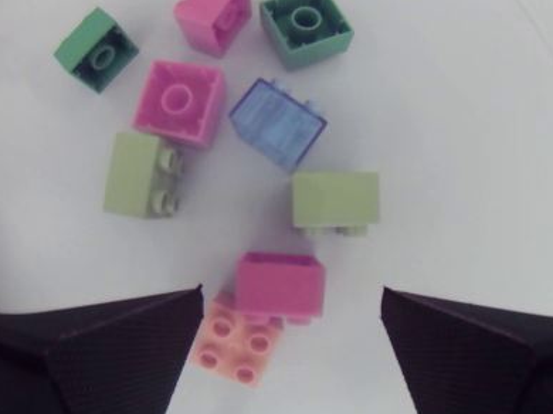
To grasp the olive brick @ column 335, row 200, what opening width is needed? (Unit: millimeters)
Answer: 20 mm
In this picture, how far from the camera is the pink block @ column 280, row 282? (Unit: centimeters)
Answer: 11.1 cm
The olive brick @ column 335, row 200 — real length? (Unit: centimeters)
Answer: 3.1 cm
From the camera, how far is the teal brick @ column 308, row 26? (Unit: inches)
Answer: 5.2 in
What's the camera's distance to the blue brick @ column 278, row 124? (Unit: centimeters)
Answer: 11.4 cm
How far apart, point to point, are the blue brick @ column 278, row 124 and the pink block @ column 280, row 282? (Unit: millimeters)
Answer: 57 mm
